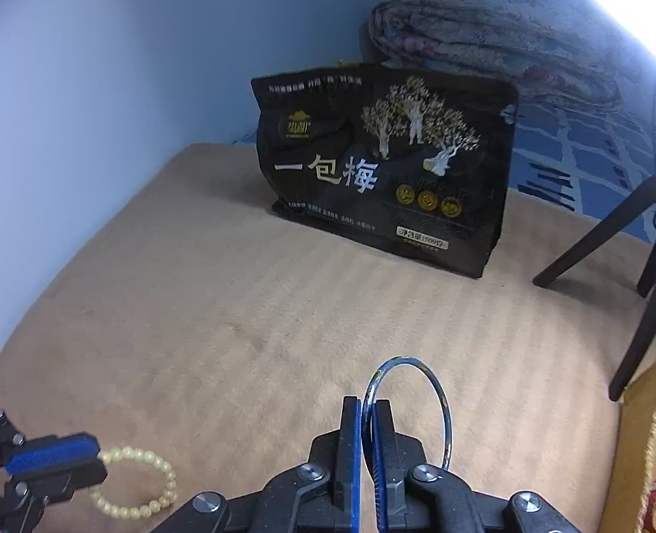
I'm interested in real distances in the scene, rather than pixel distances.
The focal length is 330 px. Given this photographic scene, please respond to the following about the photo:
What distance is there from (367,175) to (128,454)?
0.268m

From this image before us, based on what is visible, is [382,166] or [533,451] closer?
[533,451]

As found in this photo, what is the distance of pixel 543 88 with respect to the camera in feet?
2.216

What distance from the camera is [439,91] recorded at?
21.0cm

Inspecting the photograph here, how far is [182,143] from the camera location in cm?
55.5

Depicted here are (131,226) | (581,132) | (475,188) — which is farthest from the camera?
(581,132)

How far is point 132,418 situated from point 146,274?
161 mm

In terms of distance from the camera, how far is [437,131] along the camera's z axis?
229 mm

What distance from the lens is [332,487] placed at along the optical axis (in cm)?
6.9

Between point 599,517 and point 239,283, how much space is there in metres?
0.328

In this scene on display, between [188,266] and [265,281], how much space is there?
0.094 m

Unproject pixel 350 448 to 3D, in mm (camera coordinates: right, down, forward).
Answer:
(5, 49, 81)

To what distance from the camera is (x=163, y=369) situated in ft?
0.763

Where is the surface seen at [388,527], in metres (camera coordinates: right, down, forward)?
(0.012, 0.056, 0.055)

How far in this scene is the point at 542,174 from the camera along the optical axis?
40.6cm

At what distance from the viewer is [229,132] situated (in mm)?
636

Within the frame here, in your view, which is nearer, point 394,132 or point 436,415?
point 436,415

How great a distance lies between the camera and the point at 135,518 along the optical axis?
15.1 centimetres

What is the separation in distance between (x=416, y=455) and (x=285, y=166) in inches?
11.80

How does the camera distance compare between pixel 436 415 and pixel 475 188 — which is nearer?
pixel 436 415

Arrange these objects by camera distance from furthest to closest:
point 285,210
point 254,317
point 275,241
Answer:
1. point 285,210
2. point 275,241
3. point 254,317

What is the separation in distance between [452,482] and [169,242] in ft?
1.203

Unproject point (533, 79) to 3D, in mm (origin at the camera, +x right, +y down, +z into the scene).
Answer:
(528, -538, 678)
